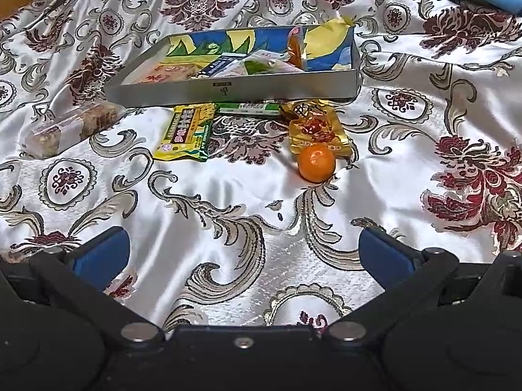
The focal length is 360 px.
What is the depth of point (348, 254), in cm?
22.5
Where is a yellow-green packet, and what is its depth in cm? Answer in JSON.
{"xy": [188, 132], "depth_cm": 39.1}
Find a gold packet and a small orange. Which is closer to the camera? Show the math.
Gold packet: pixel (315, 122), depth ≈ 36.7 cm
Small orange: pixel (315, 160), depth ≈ 30.6 cm
Comparison: 30.6 < 36.7
Closer: small orange
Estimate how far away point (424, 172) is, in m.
0.280
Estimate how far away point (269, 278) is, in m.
0.215
